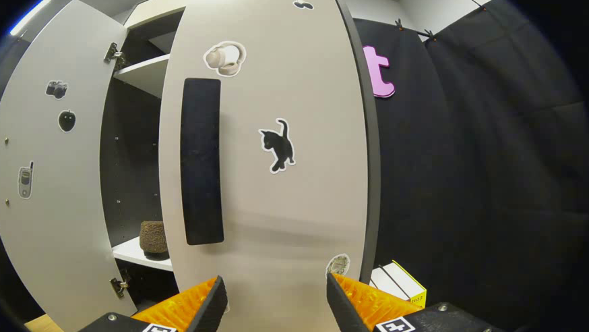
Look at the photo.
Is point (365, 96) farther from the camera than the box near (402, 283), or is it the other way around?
box near (402, 283)
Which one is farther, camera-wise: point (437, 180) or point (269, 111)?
point (437, 180)
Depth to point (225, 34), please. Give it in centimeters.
26.9
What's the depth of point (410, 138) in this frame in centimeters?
81.2
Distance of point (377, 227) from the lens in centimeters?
30.6
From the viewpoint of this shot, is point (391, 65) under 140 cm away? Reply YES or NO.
YES
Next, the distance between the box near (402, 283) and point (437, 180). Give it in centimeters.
61.9
